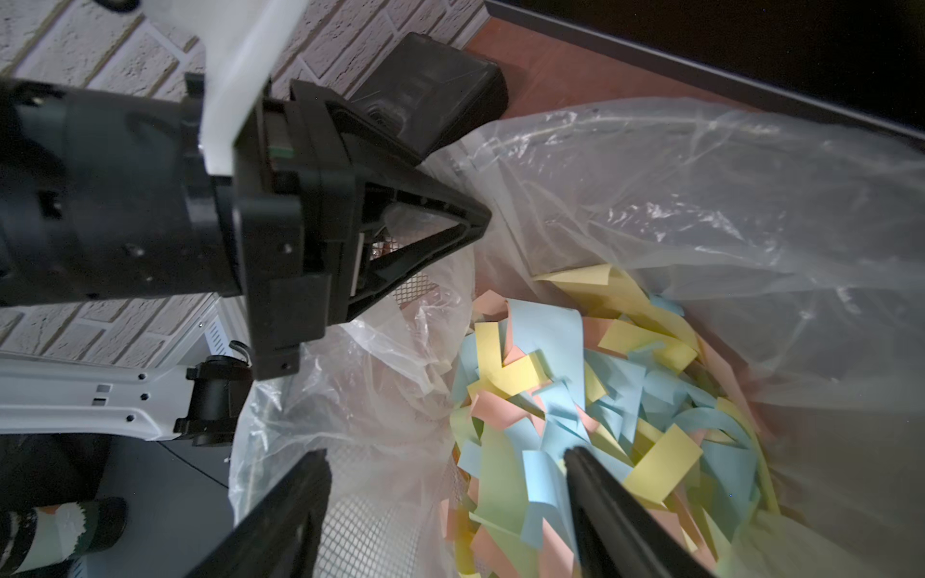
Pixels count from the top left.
1. From the tips of the fingers, how far forward along the approach axis is the pale yellow sticky note at [627, 338]? Tell me briefly.
101 millimeters along the approach axis.
2. left/right distance from the fingertips to the pale yellow sticky note at [627, 338]
Tell me briefly.
Estimate: 108 millimeters right.
